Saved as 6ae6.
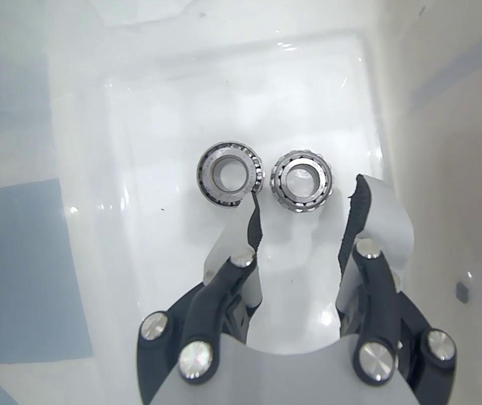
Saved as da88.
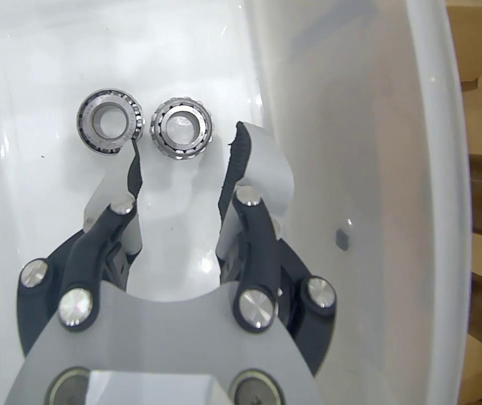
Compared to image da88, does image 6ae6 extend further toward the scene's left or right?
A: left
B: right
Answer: A: left
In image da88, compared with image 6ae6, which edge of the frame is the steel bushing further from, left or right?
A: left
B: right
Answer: B: right
